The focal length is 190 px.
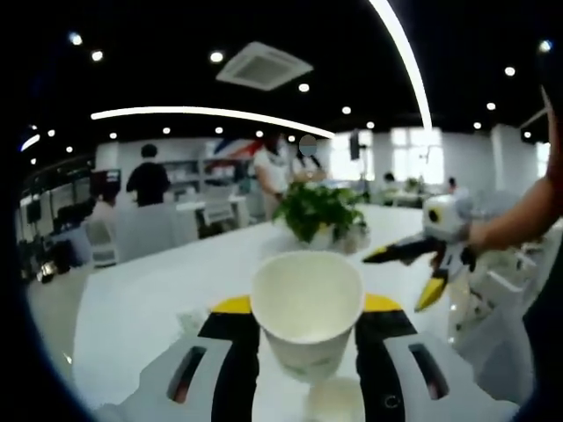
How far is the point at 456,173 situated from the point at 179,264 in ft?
19.822

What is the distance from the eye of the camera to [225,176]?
17.366 feet

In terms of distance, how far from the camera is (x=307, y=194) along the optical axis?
0.772 metres

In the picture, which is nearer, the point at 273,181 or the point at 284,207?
the point at 284,207

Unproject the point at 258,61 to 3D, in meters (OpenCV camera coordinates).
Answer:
(-0.495, -1.801, 1.594)

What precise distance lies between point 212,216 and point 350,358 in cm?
280.9

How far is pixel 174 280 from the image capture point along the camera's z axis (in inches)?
22.01

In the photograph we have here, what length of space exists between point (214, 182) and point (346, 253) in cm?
515.6

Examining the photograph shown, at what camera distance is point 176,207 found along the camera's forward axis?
93.6cm

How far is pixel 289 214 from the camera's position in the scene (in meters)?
0.794

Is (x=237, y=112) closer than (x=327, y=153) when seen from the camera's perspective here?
Yes

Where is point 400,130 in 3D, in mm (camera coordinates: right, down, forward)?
(3065, -2630, 4726)

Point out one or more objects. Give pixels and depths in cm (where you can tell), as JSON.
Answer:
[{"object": "worktop", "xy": [141, 308]}, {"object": "paper cup", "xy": [307, 309], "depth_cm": 12.6}]

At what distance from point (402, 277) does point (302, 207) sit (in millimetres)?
449

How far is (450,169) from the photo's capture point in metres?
3.950

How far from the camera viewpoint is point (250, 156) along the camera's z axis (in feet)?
19.822

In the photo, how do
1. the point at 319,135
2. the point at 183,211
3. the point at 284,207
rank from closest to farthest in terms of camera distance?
the point at 284,207, the point at 183,211, the point at 319,135

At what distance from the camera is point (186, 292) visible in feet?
1.628
